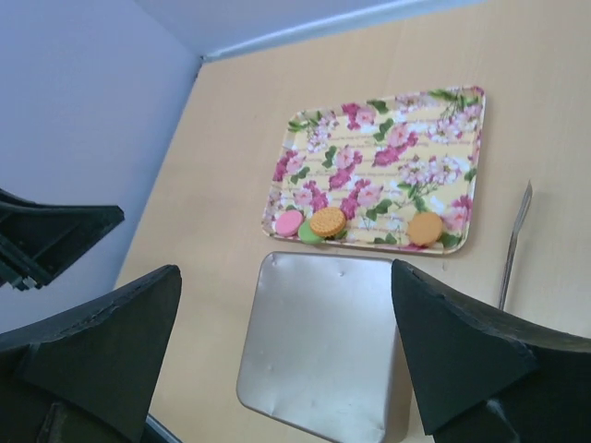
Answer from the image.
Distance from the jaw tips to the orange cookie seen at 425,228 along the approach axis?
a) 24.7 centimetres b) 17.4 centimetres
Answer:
b
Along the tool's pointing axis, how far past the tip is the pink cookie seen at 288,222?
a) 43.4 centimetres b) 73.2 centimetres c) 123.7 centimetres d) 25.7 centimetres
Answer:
d
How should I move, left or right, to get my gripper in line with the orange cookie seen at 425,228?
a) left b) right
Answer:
b
